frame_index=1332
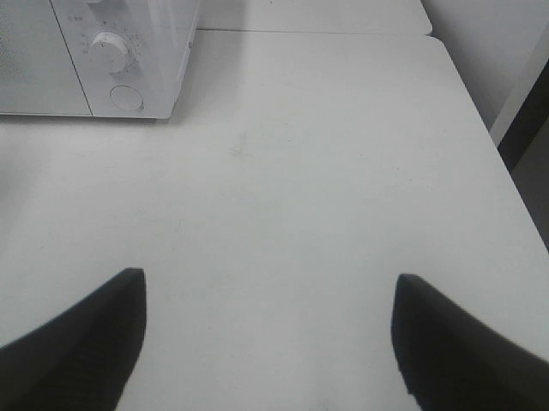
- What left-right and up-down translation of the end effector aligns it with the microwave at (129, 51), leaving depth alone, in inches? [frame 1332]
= left 5.7, up 1.8
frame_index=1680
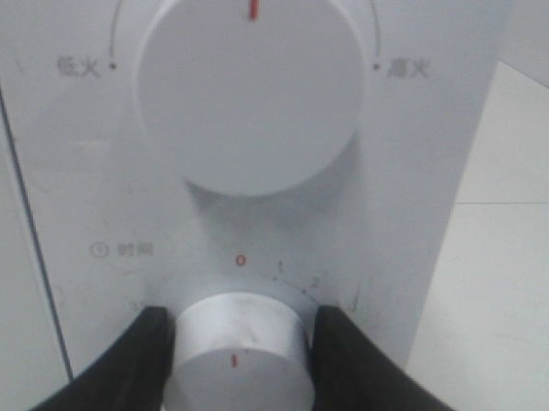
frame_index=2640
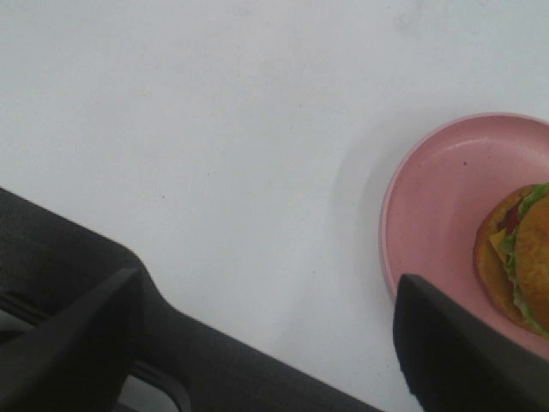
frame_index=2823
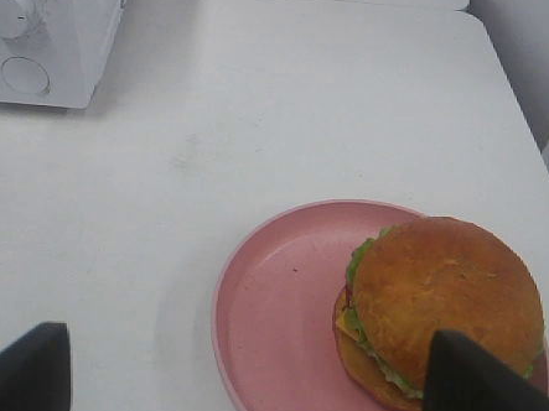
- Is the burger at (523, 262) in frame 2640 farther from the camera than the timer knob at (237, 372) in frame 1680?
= Yes.
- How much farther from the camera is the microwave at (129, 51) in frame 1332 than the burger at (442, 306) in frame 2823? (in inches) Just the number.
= 5.6
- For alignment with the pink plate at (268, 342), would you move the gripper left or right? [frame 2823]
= right
